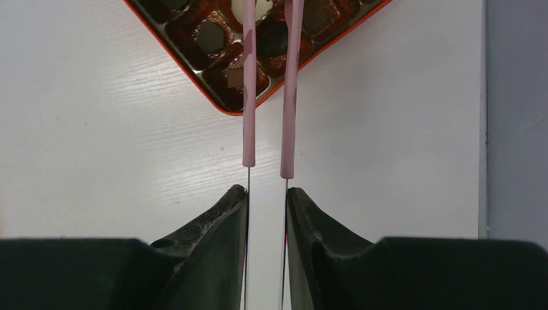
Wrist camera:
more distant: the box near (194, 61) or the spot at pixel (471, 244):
The box near (194, 61)
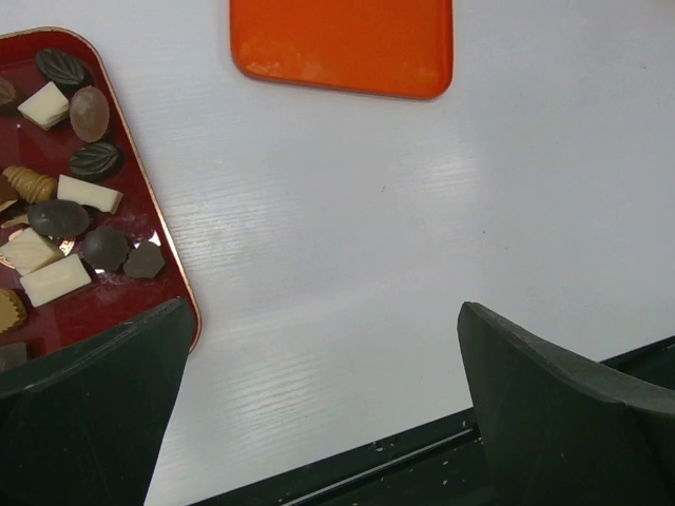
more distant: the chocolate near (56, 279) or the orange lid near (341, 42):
The orange lid
